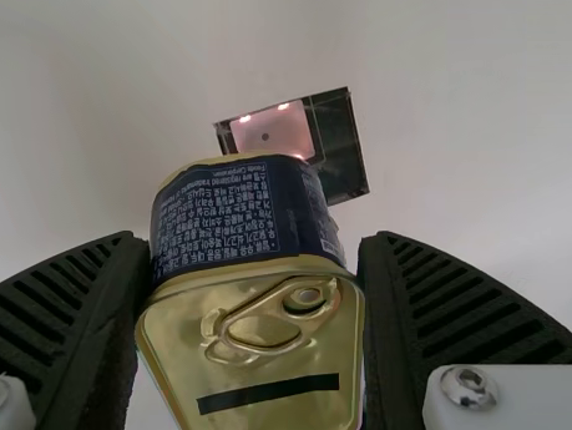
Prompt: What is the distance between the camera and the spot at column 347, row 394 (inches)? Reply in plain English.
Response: Around 5.2 in.

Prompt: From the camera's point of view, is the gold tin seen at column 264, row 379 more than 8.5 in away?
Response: no

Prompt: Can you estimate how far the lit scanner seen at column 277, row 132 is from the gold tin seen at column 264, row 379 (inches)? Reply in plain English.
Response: It comes to 5.4 in.

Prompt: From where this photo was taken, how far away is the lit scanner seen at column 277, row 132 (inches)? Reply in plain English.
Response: Maybe 9.3 in.

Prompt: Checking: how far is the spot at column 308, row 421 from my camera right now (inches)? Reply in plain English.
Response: Roughly 5.3 in.

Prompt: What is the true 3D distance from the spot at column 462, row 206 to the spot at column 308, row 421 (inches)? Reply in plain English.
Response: Just about 7.2 in.

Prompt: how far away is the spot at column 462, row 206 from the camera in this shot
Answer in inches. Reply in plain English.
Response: I'd say 10.9 in.

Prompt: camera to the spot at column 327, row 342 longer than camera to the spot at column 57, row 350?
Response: yes

